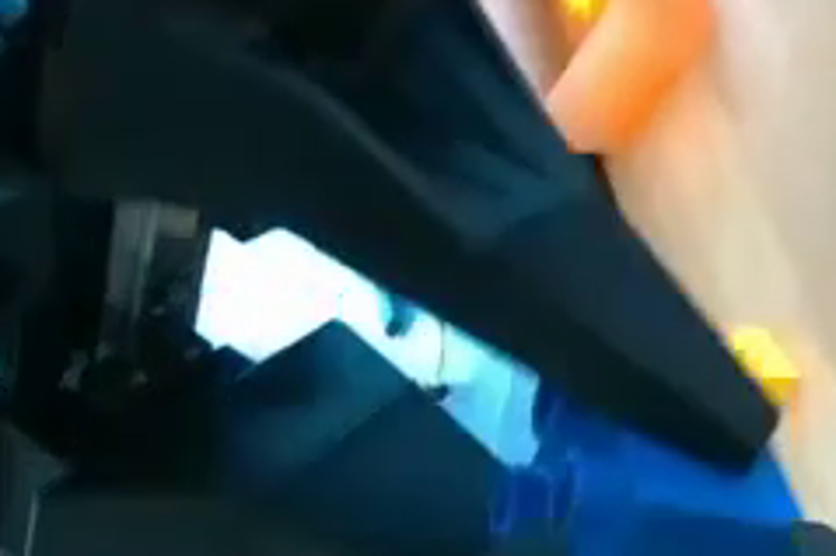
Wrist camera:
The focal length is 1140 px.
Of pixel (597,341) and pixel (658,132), pixel (597,341) is higher.
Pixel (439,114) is 288 mm above the work surface.
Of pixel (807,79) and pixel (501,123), pixel (501,123) is higher.
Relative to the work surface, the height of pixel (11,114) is 336 mm.
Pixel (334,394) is 287 mm above the work surface.
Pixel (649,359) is 272 mm above the work surface.
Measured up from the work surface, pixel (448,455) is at 273 mm.
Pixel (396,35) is 293 mm above the work surface.
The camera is 342 mm above the work surface.
